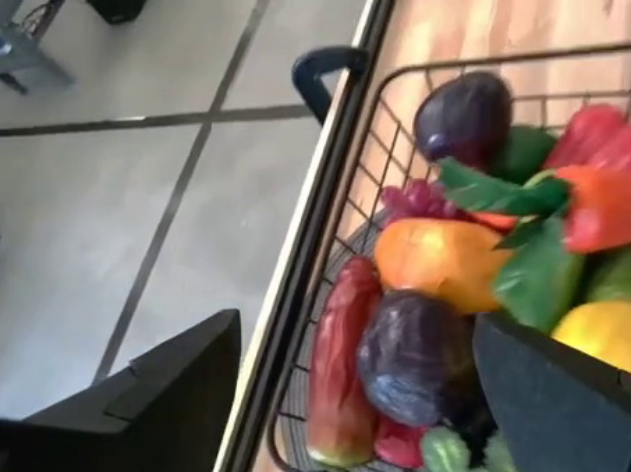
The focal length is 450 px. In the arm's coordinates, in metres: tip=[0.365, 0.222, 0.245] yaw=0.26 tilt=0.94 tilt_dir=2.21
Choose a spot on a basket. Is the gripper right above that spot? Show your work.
Basket: pixel (337, 209)
Spot straight below the gripper: (470, 409)
Offset right in the image ≈ -0.116 m
Offset up in the image ≈ 0.210 m
Image right, in the arm's axes = (cos(yaw), sin(yaw)) = (cos(0.26), sin(0.26)) = (0.966, 0.257)
Image up, in the arm's axes = (-sin(yaw), cos(yaw)) = (-0.257, 0.966)
Move = offset right * image right + offset up * image up = -0.116 * (0.966, 0.257) + 0.210 * (-0.257, 0.966) = (-0.166, 0.173) m
Target = tip + move = (0.365, 0.222) + (-0.166, 0.173) = (0.199, 0.395) m
Distance to move = sqrt((-0.166)^2 + 0.173^2) = 0.240 m
Lined up (within 0.02 m)? 0.240 >= 0.02, so no
